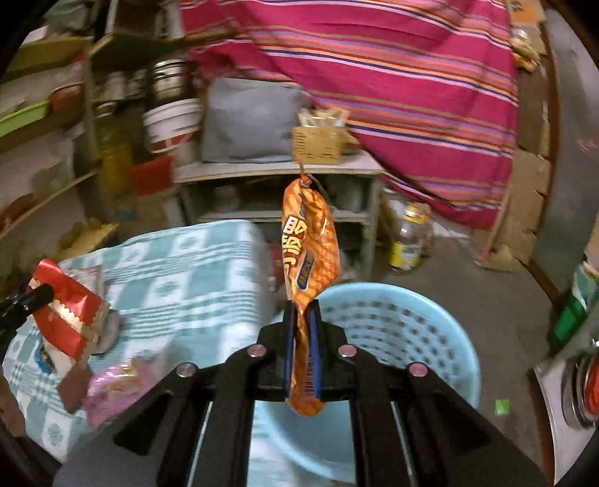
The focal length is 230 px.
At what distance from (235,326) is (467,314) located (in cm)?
99.7

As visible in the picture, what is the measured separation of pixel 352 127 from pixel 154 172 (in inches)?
34.53

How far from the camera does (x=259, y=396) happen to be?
6.2cm

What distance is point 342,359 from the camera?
74mm

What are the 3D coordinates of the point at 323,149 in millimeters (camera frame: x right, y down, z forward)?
(77, -318, 712)

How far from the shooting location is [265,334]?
3.55 inches

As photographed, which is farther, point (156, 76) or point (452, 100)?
point (452, 100)

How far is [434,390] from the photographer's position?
5.1cm

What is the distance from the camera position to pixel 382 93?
2.710 ft

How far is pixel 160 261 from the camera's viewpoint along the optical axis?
42.7cm

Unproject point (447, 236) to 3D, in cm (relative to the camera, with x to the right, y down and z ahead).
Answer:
(96.0, -6.3, 128.3)

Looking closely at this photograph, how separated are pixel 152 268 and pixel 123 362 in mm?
231

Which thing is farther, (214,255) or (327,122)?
(327,122)

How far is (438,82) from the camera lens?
74.5cm

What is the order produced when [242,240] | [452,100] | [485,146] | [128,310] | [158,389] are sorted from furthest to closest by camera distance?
[485,146], [452,100], [242,240], [128,310], [158,389]

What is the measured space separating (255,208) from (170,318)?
71.3 centimetres

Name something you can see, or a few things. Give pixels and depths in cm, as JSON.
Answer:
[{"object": "light blue perforated basket", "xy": [393, 326], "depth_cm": 31.2}, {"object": "striped pink cloth", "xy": [393, 75], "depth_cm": 77.8}, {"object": "bottle", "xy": [408, 240], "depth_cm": 99.3}, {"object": "orange snack packet", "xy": [311, 247], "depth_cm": 13.3}]

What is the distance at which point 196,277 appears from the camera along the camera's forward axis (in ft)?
1.23
